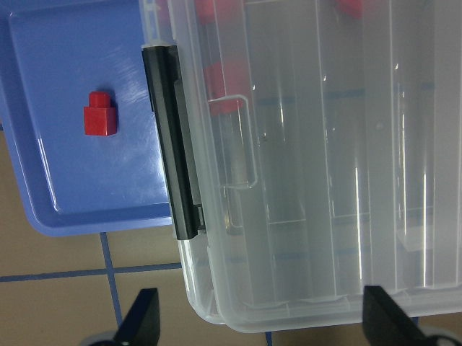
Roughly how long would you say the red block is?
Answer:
60 mm
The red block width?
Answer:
41 mm
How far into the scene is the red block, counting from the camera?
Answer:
442 mm
